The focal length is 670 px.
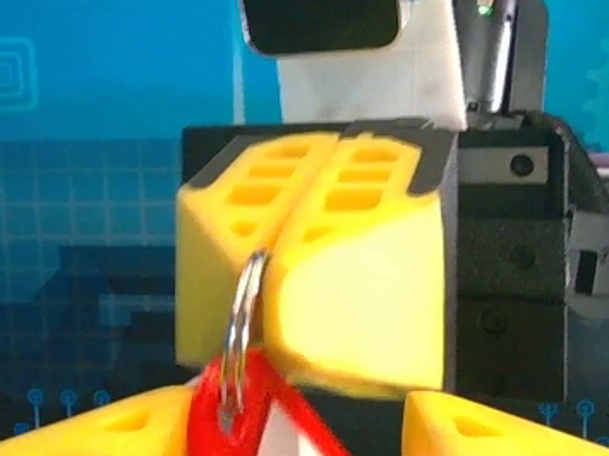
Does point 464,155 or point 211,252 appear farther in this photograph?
point 464,155

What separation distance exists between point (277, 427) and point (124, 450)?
0.084ft

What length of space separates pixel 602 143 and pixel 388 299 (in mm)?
608

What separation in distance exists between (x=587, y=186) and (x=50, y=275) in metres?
0.581

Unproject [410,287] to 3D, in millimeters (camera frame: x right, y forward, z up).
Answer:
(17, 109, -9)

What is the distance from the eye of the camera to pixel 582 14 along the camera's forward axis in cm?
61.9

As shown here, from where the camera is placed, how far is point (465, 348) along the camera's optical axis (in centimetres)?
16.7

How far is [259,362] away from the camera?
0.315 ft

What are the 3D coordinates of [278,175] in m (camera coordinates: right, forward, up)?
(-0.005, 0.137, 0.011)

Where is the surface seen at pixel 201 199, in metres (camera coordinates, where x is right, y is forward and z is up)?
(-0.019, 0.123, 0.005)

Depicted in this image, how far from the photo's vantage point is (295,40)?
169 mm

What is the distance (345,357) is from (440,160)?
48mm

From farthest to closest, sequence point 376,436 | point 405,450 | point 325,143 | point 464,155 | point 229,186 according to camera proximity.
point 376,436, point 464,155, point 325,143, point 229,186, point 405,450

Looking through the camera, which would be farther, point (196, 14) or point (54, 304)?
point (54, 304)

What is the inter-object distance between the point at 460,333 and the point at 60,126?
58.9cm

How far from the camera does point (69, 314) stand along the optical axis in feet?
2.313

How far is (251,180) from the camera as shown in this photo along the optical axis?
0.129 metres

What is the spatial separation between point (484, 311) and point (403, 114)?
0.056m

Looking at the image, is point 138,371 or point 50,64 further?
point 138,371

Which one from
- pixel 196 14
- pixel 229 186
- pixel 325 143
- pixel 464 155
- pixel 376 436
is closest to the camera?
pixel 229 186

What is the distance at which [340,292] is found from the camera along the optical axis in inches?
3.98

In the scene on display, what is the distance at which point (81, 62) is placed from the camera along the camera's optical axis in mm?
652

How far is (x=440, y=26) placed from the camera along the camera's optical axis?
16.8cm
